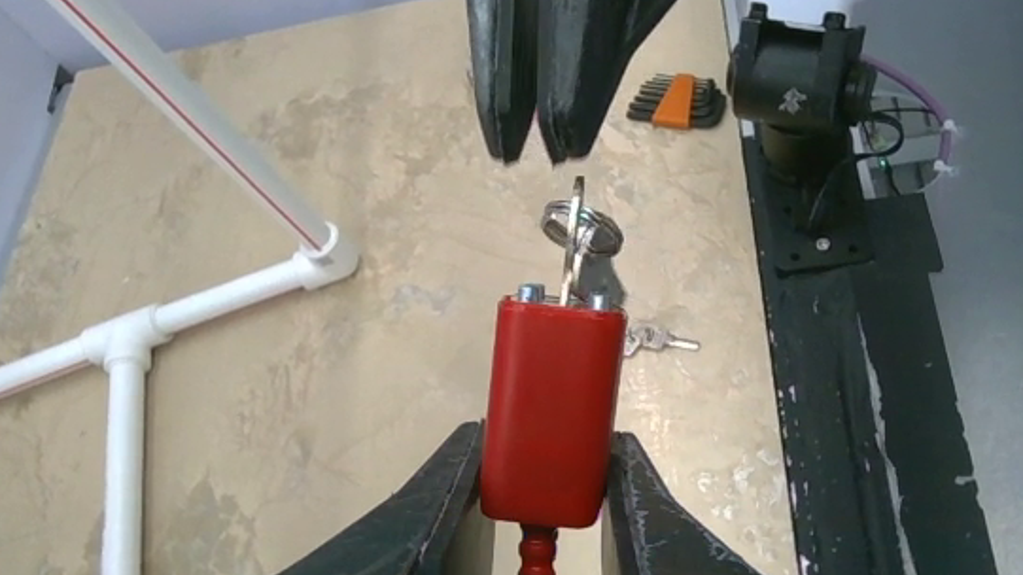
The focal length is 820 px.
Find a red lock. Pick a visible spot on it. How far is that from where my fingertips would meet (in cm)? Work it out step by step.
Where the fingertips would meet: pixel (549, 445), depth ≈ 14.8 cm
Red lock: pixel (560, 343), depth ≈ 11.0 cm
Forward = object depth - fingertip depth = 11.0 - 14.8 = -3.8 cm
Right of the fingertips ≈ 0.4 cm
Down from the fingertips ≈ -2.0 cm
Total distance = √(forward² + right² + down²) = √((-3.8)² + 0.4² + (-2.0)²) = 4.3 cm
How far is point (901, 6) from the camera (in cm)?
67.2
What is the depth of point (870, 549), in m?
0.492
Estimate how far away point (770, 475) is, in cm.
53.0
